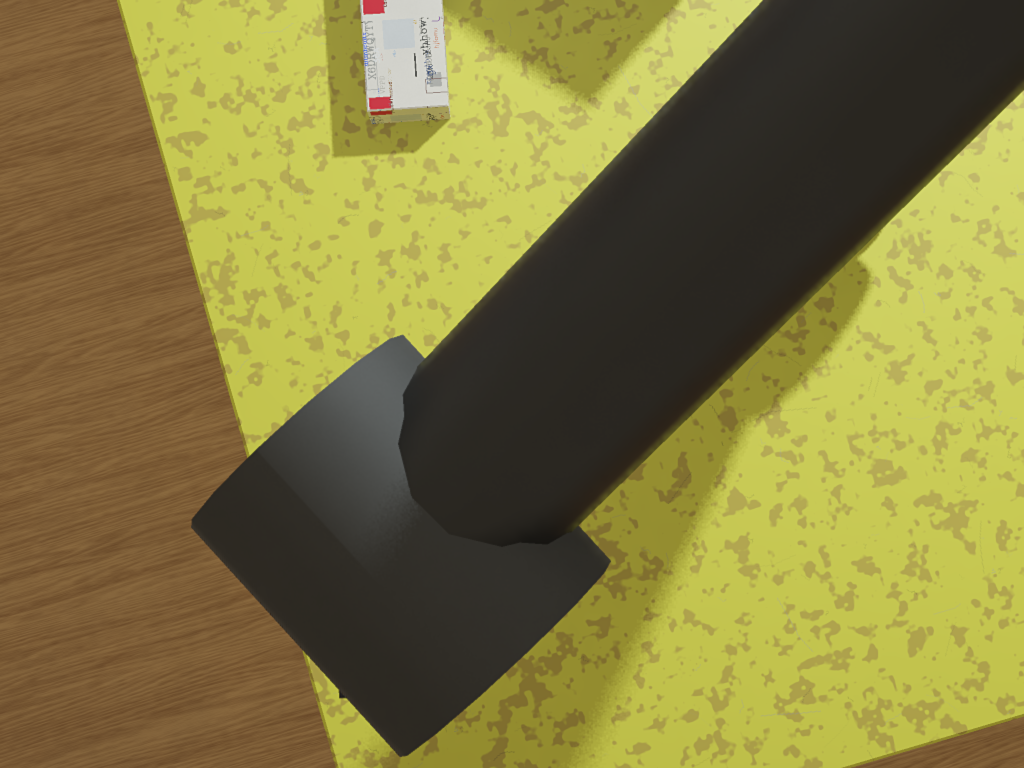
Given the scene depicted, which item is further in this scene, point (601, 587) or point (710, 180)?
point (601, 587)

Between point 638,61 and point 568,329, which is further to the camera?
point 638,61

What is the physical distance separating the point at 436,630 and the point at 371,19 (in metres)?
0.662

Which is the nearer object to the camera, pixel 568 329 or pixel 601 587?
pixel 568 329

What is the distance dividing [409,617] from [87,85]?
5.419 feet

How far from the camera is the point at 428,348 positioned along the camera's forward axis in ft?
3.744

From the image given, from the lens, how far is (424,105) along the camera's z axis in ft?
3.634

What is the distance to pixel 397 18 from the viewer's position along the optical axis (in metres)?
1.110

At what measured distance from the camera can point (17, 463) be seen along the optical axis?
2.038 meters

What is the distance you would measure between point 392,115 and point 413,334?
13.1cm

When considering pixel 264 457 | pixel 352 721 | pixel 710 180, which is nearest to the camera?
pixel 710 180

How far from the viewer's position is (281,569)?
0.523 meters

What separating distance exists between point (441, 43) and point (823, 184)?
26.12 inches

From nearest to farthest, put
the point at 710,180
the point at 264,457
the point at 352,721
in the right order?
1. the point at 710,180
2. the point at 264,457
3. the point at 352,721

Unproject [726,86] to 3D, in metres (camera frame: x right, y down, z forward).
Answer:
(0.055, -0.076, 0.481)

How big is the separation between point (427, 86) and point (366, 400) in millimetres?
612

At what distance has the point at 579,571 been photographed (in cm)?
53.1

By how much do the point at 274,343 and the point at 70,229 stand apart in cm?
98.0

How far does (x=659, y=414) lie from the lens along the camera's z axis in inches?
20.00

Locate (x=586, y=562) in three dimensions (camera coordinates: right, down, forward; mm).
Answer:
(21, 50, 535)

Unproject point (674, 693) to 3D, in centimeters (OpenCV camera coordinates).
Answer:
(9.7, 18.5, 113.1)

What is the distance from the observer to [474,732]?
1.129 meters

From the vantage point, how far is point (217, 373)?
80.45 inches
